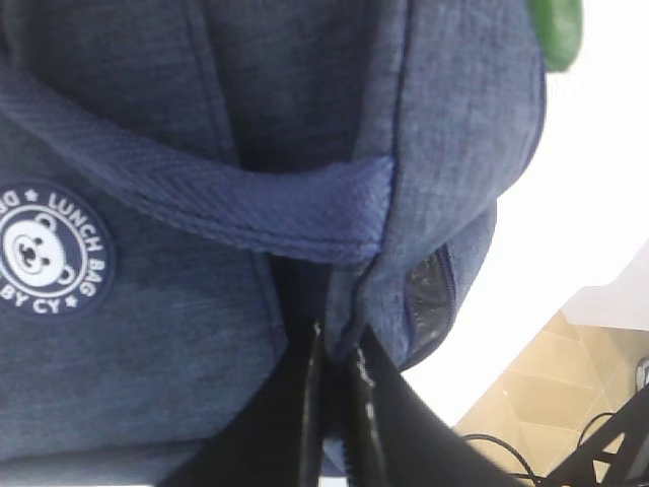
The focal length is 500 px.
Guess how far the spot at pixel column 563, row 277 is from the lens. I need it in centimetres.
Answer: About 43.0 cm from the camera.
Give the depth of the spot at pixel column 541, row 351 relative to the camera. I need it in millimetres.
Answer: About 1553 mm.
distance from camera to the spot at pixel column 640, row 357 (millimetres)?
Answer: It's roughly 1826 mm from the lens.
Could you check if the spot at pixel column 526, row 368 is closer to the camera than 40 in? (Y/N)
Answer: N
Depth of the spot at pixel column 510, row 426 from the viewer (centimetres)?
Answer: About 146.6 cm from the camera.
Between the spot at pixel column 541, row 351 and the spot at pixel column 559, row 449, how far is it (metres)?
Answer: Just about 0.318 m.
